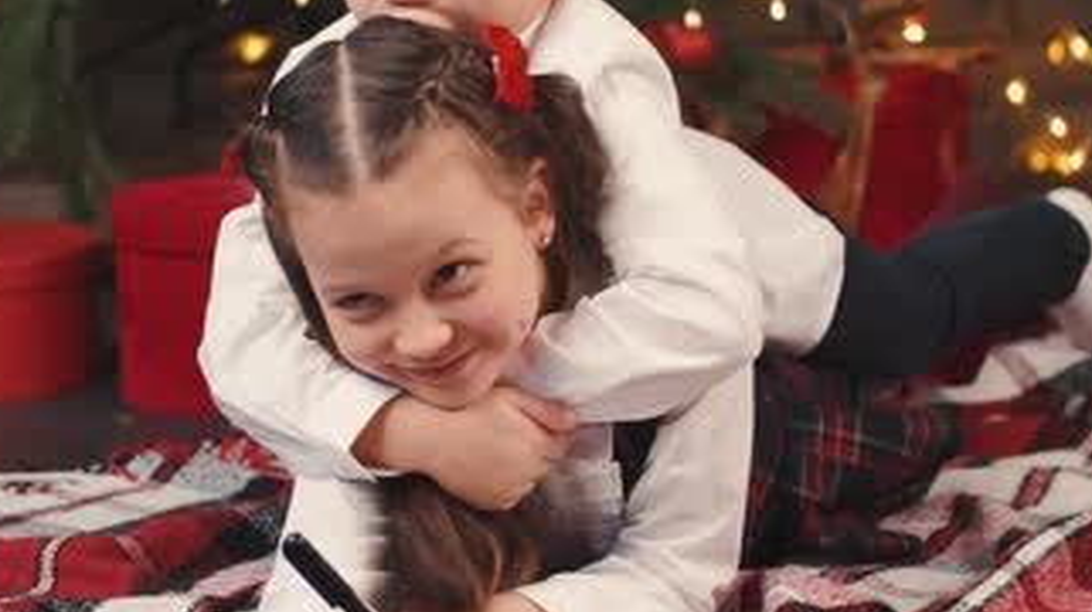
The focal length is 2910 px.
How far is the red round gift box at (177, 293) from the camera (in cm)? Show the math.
Edges: (182, 175), (182, 414)
Real size ≈ 22.1 cm
Size in pixels = 414 - 175 = 239 px
Distance from the camera = focal length · real size / size in pixels = 2910 · 22.1 / 239 = 269.1 cm
